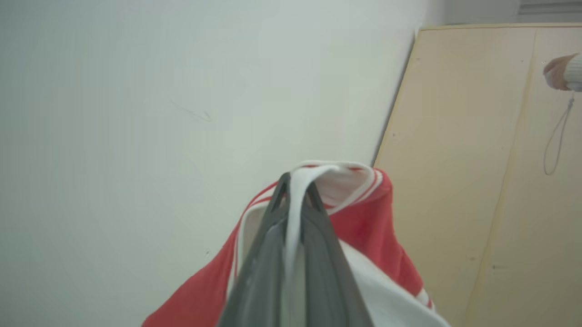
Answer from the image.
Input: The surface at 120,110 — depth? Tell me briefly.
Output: 35.7 centimeters.
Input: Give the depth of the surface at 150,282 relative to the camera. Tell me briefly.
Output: Maybe 46.6 centimeters.
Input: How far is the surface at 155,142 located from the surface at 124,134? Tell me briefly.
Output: Around 5.2 centimeters, point to point.
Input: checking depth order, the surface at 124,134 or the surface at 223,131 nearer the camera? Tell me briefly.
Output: The surface at 124,134, it seems.
